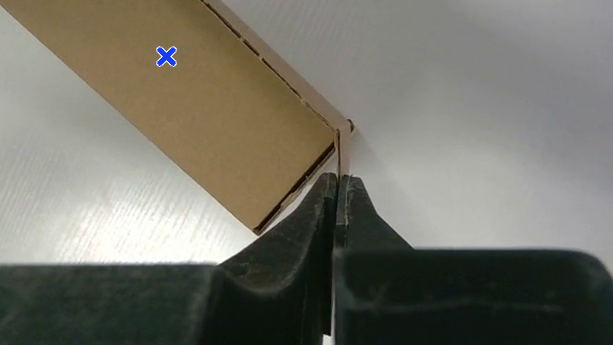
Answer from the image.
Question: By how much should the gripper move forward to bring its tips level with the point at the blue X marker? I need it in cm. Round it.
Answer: Around 6 cm.

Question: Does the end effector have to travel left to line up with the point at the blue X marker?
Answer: Yes.

